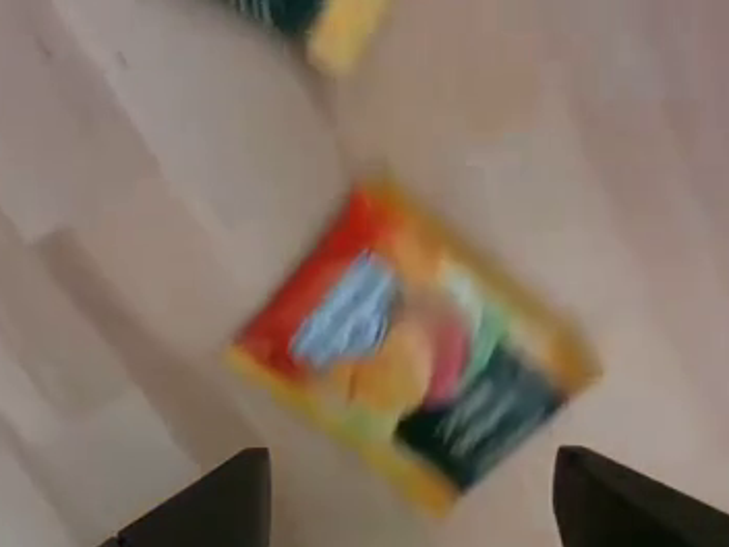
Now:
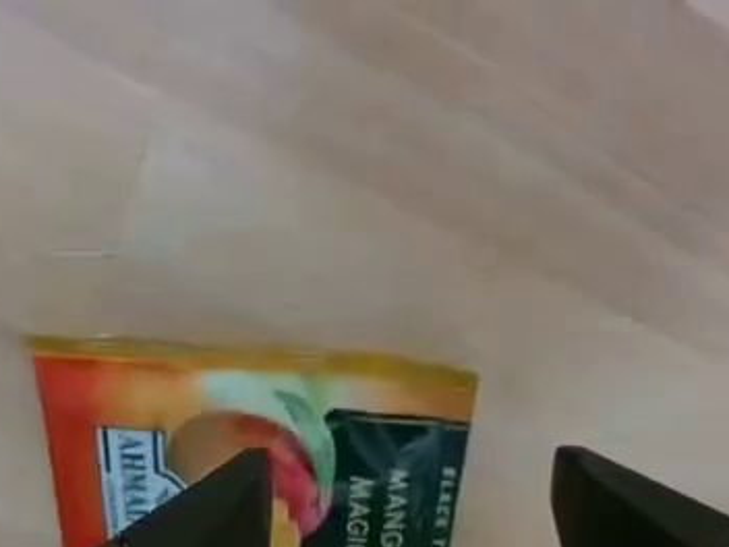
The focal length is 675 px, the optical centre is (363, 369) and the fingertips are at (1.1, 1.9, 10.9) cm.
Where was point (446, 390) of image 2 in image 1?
[574, 373]
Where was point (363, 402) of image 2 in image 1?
[527, 343]
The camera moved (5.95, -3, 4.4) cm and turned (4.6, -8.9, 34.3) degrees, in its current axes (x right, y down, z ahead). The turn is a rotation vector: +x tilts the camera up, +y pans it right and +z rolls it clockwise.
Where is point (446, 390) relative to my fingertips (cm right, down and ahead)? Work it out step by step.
In image 1: (574, 373)
Lens distortion: small
With the camera's turn undone = (574, 373) rotated by (-4.6, 8.9, -34.3) degrees = (667, 268)
Shift in x = 667 - 446 = 221 px
Pixels from centre = 667 - 363 = 304 px
Depth = (focal length * move right - pixels from centre * move ahead) / shift = (675 * 5.95 - 304 * 4.4) / 221 = (4016.25 - 1337.6) / 221 = 2678.65 / 221 = 12.1 cm
Right of the camera = (x - centre x) * depth / focal length = (446 - 363) * 12.1 / 675 = 1.5 cm
Down from the camera = (y - centre y) * depth / focal length = (390 - 369) * 12.1 / 675 = 0.4 cm
Offset = (right, down, depth) - fingertips = (1.5, 0.4, 12.1) - (1.1, 1.9, 10.9) = (0.4, -1.5, 1.2) cm
Between the fingers? no
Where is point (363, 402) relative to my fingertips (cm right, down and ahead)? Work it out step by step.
In image 1: (527, 343)
Lens distortion: small
With the camera's turn undone = (527, 343) rotated by (-4.6, 8.9, -34.3) degrees = (606, 271)
Shift in x = 606 - 363 = 243 px
Pixels from centre = 606 - 363 = 243 px
Depth = (focal length * move right - pixels from centre * move ahead) / shift = (675 * 5.95 - 243 * 4.4) / 243 = (4016.25 - 1069.2) / 243 = 2947.05 / 243 = 12.1 cm
Right of the camera = (x - centre x) * depth / focal length = (363 - 363) * 12.1 / 675 = 0.0 cm
Down from the camera = (y - centre y) * depth / focal length = (402 - 369) * 12.1 / 675 = 0.6 cm
Offset = (right, down, depth) - fingertips = (0.0, 0.6, 12.1) - (1.1, 1.9, 10.9) = (-1.1, -1.3, 1.2) cm
Between the fingers? no
